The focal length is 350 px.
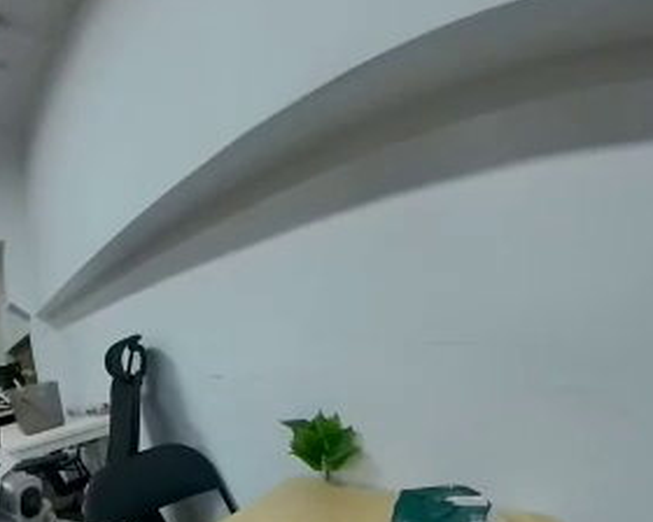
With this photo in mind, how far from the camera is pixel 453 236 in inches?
24.17

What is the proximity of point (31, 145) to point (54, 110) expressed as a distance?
0.88m

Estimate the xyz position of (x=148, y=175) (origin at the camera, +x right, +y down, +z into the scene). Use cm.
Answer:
(-50.5, -26.5, 97.8)

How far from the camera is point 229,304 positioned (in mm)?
982

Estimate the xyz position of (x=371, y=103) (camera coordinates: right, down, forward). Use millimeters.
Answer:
(84, -297, 669)

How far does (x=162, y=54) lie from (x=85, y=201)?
0.75 m

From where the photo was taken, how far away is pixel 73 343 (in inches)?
81.67

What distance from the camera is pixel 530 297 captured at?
1.722 feet

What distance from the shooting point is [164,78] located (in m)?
0.96

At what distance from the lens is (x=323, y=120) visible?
0.71 m

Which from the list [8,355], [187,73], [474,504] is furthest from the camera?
[8,355]

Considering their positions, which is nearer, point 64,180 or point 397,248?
point 397,248

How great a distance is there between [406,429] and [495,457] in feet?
0.59

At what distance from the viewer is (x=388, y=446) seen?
643mm

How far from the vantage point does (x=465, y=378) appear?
1.872ft

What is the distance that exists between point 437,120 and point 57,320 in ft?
9.73

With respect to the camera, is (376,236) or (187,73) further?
(187,73)

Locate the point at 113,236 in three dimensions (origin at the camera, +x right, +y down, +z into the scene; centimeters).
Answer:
(-73.4, -11.7, 113.6)

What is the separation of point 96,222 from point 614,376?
1607mm

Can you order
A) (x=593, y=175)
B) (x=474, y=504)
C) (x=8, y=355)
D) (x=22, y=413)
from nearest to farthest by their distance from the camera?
(x=474, y=504) < (x=593, y=175) < (x=22, y=413) < (x=8, y=355)

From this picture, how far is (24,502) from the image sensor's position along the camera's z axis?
121 mm

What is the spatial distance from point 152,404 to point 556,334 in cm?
145.0

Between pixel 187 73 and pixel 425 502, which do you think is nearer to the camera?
pixel 425 502
